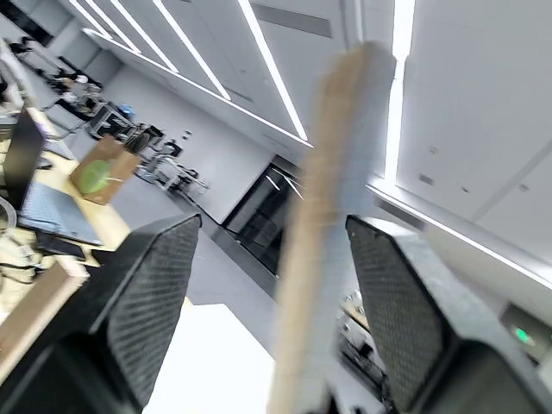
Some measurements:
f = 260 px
how far away is the spot at x=78, y=269 from the camera in this shot
I need it in cm.
Answer:
28.7 cm.
Find the distance between the spot at x=226, y=341 and the camera. I need it in cm.
Answer:
85.6 cm.
Depth estimate for the spot at x=59, y=275, please. I need it in cm.
Answer:
27.2 cm.
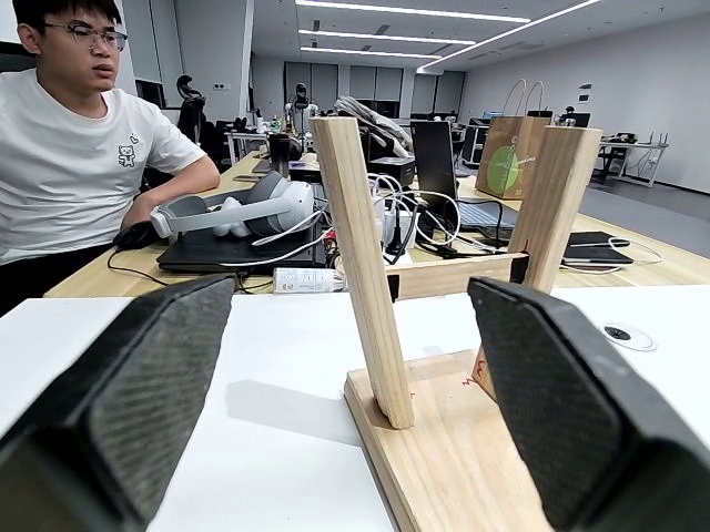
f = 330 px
how far away is the spot at x=199, y=172 from the camera in this shot
I need it in cm.
Answer:
101.5 cm.
Find the distance between the spot at x=26, y=123 and the camera. I need it in cm.
Answer:
72.3 cm.
Depth estimate for the spot at x=352, y=167, please. I need it in cm.
Answer:
18.6 cm.
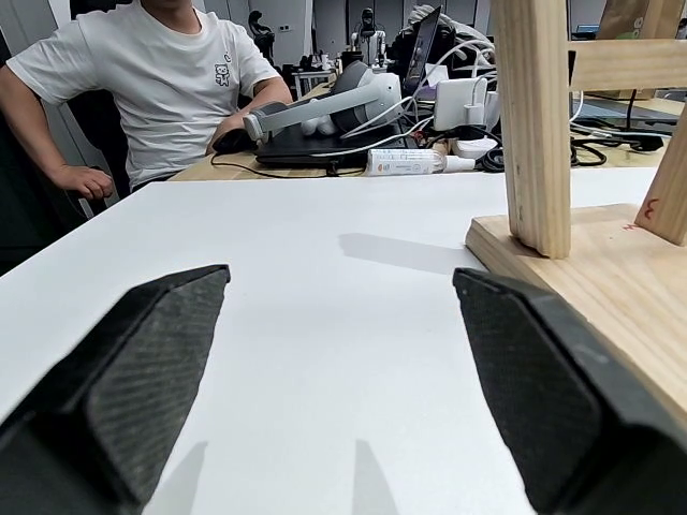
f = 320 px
how far away is the spot at x=348, y=115 from the camera in this shot
I need it in cm.
Answer:
57.9 cm.
Find the distance between the spot at x=43, y=117 and the camera. I need it in cm.
Answer:
79.0 cm.
Depth estimate for the spot at x=550, y=266, please. I need it in cm.
Answer:
20.3 cm.
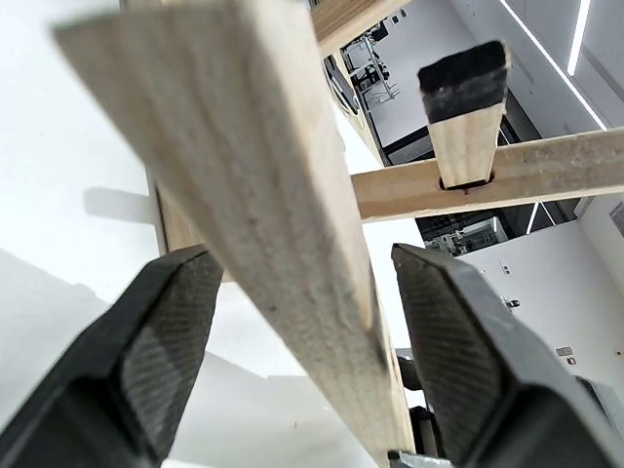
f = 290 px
how far away is the spot at x=43, y=132 from the camera in this shot
I need it in cm.
Answer:
10.6 cm.
Find the distance between the spot at x=443, y=274 and the camera. I need it in cm.
Answer:
6.7 cm.
Depth estimate for the spot at x=420, y=367, please. I need it in cm.
Answer:
7.9 cm.
